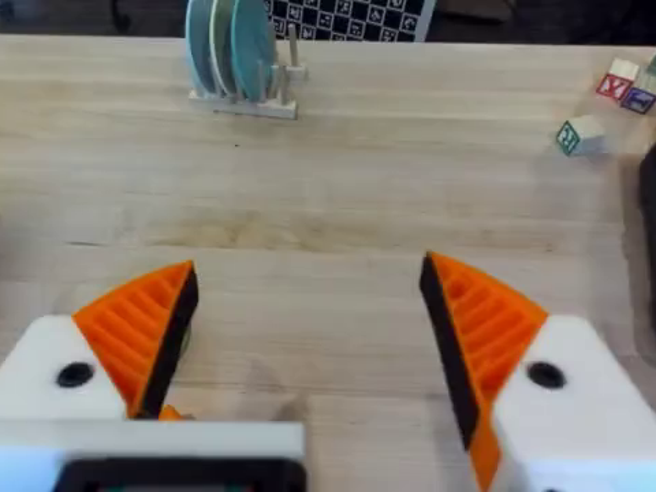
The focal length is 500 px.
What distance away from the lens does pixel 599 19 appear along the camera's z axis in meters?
2.076

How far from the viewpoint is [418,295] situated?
0.472 m

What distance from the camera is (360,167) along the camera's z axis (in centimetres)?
54.6

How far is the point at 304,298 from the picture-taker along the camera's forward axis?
0.466 meters

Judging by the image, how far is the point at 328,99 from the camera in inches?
23.42

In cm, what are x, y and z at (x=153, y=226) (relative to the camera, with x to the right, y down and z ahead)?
(-17.7, -2.0, 49.7)

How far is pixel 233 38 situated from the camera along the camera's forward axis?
19.78 inches

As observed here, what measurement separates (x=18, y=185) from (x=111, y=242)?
0.135m

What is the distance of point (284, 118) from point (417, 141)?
0.153 meters

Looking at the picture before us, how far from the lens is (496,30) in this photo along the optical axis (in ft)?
6.615

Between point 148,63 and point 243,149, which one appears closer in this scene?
point 243,149

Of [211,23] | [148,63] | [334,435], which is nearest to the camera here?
[334,435]

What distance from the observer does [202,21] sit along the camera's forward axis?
510mm

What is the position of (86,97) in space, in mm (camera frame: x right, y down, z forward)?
(-291, -179, 584)

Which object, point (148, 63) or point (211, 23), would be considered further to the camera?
point (148, 63)

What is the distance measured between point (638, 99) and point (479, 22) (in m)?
1.638

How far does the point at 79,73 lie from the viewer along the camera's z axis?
603 mm

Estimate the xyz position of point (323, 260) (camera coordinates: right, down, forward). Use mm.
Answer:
(-5, 14, 487)

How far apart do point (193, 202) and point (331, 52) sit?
0.275 meters

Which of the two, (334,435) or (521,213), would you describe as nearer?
(334,435)

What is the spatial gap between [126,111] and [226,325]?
0.987ft

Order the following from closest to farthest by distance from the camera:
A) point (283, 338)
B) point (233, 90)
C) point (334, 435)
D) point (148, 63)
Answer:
point (334, 435) → point (283, 338) → point (233, 90) → point (148, 63)

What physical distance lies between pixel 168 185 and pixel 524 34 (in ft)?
6.319
